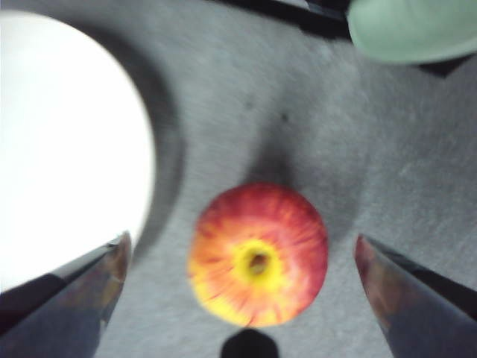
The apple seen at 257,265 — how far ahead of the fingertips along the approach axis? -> 1.4 cm
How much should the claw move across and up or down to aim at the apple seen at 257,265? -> right 0.6 cm, then down 2.0 cm
